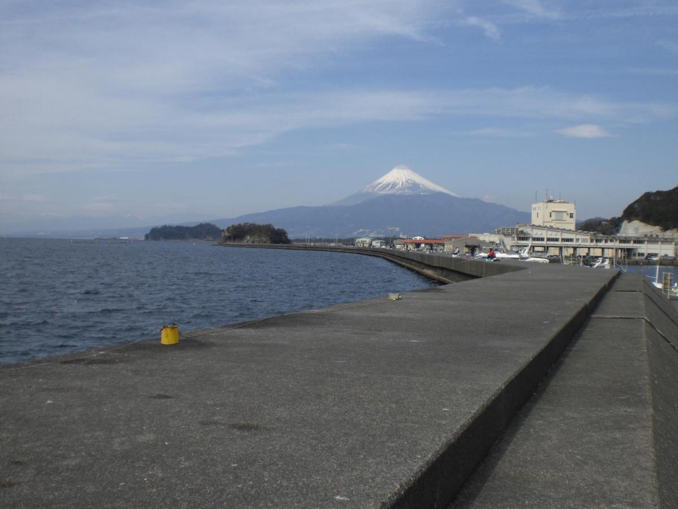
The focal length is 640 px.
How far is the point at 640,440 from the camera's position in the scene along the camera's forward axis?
3904 millimetres

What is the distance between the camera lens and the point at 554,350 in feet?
21.4

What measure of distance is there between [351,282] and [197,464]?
4154 centimetres

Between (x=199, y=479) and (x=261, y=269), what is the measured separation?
6091 centimetres

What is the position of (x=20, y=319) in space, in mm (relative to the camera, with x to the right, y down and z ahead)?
(-11408, 2318, 22984)

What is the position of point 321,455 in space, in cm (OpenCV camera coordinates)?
(-9, 97, 310)

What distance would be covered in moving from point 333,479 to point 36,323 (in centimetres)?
2193

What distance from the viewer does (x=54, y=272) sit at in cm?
5066

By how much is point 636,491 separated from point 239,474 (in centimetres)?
199

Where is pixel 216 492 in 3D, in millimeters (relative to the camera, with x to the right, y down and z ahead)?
(-508, 986, 2662)

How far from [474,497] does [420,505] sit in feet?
1.91

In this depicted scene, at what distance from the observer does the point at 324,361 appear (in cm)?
539

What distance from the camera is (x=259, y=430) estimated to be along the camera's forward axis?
11.4ft

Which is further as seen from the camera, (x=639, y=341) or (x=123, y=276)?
(x=123, y=276)

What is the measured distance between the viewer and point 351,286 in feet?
133

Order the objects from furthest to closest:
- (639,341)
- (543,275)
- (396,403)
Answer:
(543,275) > (639,341) > (396,403)

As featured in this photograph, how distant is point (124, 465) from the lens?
296 cm

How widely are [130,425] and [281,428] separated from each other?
0.84m

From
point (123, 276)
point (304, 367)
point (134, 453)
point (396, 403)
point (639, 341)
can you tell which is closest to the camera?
point (134, 453)

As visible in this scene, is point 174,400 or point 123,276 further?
point 123,276

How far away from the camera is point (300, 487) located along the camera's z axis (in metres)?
2.72

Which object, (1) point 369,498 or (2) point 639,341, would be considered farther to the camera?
(2) point 639,341

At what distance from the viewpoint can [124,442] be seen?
3258mm
